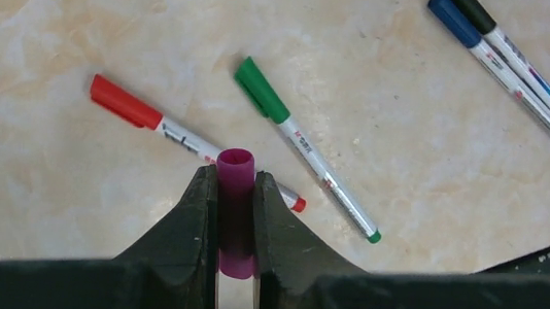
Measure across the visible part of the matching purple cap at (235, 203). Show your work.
True span ≈ 3.9 cm
Endpoints: (234, 148), (238, 278)
Span in the image = √((238 - 234)² + (278 - 148)²) = 130 px
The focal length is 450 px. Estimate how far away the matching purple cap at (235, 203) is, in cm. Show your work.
Depth = focal length × true span / span in the image = 450 × 3.9 / 130 = 13.5 cm
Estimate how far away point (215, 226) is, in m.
0.11
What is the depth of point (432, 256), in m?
0.30
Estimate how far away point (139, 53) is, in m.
0.25
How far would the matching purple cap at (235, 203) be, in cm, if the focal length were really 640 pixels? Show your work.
Depth = focal length × true span / span in the image = 640 × 3.9 / 130 = 19.2 cm
